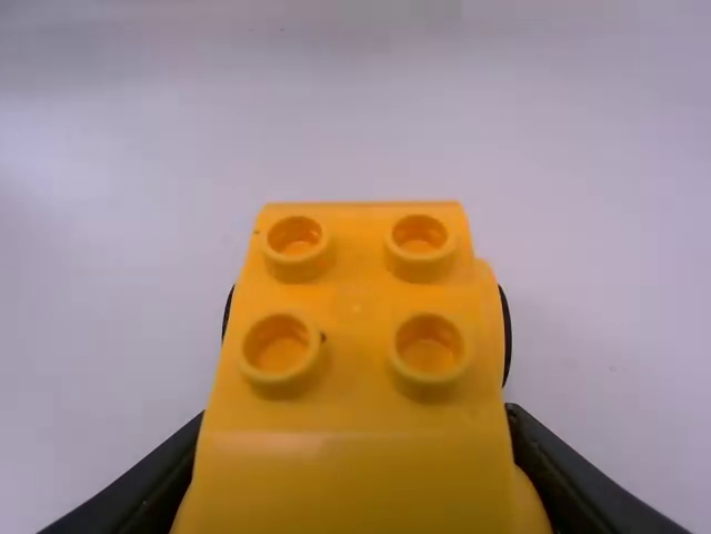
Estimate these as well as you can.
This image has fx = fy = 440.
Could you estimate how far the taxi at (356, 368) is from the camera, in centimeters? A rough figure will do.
about 6 cm
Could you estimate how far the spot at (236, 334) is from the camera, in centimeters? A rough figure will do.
about 7 cm
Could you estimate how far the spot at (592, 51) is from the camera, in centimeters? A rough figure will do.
about 22 cm
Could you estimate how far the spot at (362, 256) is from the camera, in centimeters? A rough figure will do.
about 7 cm
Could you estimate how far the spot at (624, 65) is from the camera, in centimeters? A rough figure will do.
about 21 cm
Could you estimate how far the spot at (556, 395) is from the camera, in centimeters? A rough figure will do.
about 11 cm
